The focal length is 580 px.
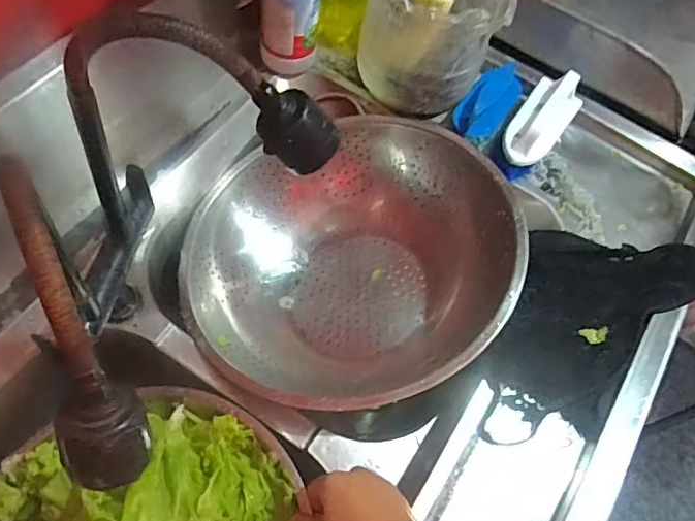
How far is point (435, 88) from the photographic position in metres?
0.704

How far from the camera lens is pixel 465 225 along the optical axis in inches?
25.44

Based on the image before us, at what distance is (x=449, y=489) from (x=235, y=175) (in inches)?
16.82

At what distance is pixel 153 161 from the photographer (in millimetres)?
639

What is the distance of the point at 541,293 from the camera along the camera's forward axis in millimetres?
634

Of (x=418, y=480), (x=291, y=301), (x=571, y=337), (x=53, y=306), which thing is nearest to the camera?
(x=53, y=306)

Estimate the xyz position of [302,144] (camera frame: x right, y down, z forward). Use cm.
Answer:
(-3.5, -8.5, 43.5)

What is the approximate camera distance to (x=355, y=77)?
757 mm

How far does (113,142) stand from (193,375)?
0.256m

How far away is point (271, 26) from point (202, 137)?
15.5cm

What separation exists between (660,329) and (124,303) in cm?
54.9

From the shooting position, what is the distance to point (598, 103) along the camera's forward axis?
754 mm

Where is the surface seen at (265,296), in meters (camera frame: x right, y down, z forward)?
(-0.102, 0.046, 0.710)

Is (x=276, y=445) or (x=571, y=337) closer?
(x=276, y=445)

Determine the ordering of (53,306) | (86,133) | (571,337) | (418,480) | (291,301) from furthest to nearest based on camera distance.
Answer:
1. (291,301)
2. (571,337)
3. (418,480)
4. (86,133)
5. (53,306)

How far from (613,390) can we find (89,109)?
0.524m

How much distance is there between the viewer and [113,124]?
23.46 inches

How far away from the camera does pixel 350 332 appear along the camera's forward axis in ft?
2.226

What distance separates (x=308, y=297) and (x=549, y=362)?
288mm

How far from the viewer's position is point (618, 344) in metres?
0.605

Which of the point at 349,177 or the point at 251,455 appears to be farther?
the point at 349,177

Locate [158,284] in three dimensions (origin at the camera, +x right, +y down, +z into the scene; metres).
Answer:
(-0.213, 0.027, 0.639)

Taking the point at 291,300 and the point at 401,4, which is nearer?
the point at 401,4
